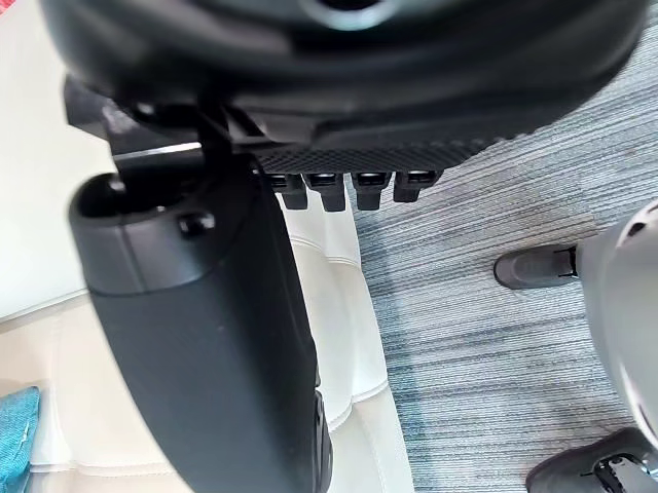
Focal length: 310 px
Hey, which is nearer the camera, the point at (x=393, y=166) or the point at (x=601, y=397)? -> point at (x=393, y=166)
At what distance from the camera does the point at (x=329, y=424) appear? (Unit: cm) Roughly is fine. Number only. -> 30
Tell me if the point at (x=593, y=417) is nearer to the camera than 22 centimeters. True or false? -> false
How far off is the point at (x=443, y=351) from whoever took this picture? (Unit: cm) Roughly is fine. Number only. -> 57
What is the depth value of the point at (x=517, y=395)? (Unit: cm) Roughly is fine. Number only. -> 53
camera to the point at (x=405, y=394) distance pls
(Unit: cm) Roughly is fine. Number only. -> 60
